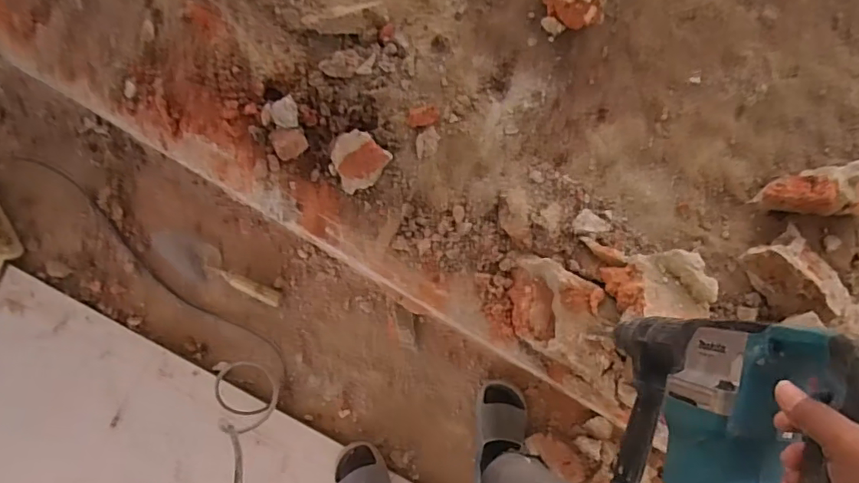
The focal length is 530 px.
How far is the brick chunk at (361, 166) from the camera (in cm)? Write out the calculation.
Opposite edges: (334, 140), (378, 180)
Actual size ≈ 10.2 cm
Size in the image = √((378 - 334)² + (180 - 140)²) = 59 px
Distance from the camera = focal length · actual size / size in the image = 530 · 10.2 / 59 = 91.6 cm
